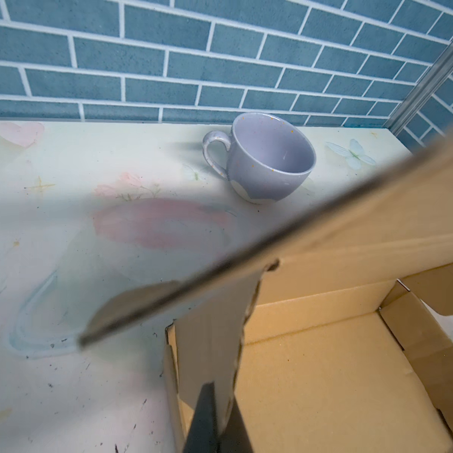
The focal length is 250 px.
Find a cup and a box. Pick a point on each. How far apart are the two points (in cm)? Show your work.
Cup: pixel (270, 153), depth ≈ 38.7 cm
Box: pixel (343, 370), depth ≈ 26.2 cm
Difference across the image ≈ 25.5 cm
Depth difference = 38.7 - 26.2 = 12.5 cm
Total distance = √(difference across the image² + depth difference²) = √(25.5² + 12.5²) = 28.4 cm
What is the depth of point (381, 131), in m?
0.634
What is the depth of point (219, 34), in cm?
38.2
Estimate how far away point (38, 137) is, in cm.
33.0
